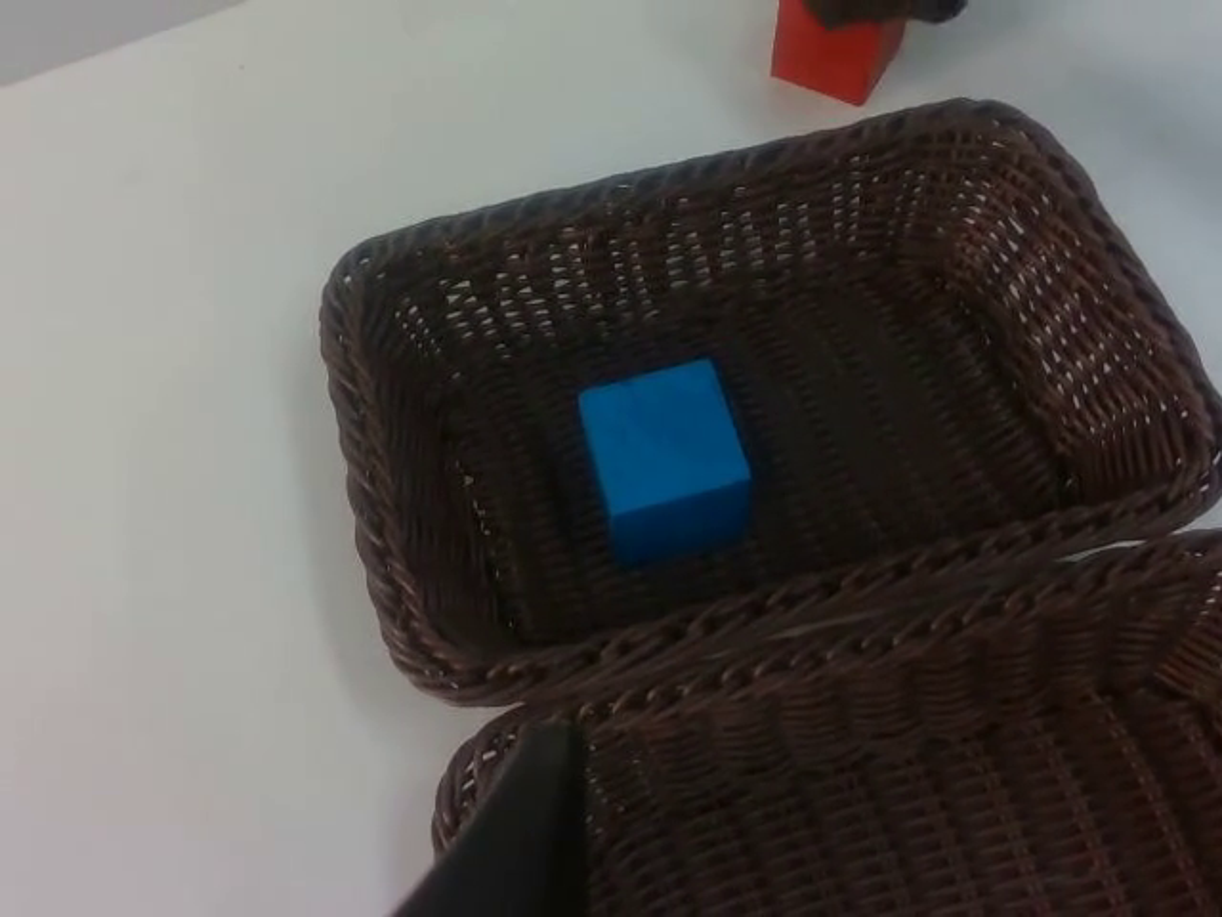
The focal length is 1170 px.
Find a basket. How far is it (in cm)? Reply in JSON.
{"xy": [969, 390], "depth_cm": 47.0}
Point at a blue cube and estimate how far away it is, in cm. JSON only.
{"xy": [673, 469], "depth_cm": 39.4}
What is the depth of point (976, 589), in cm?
37.6
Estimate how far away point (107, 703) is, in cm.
42.5
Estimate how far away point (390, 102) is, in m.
0.57
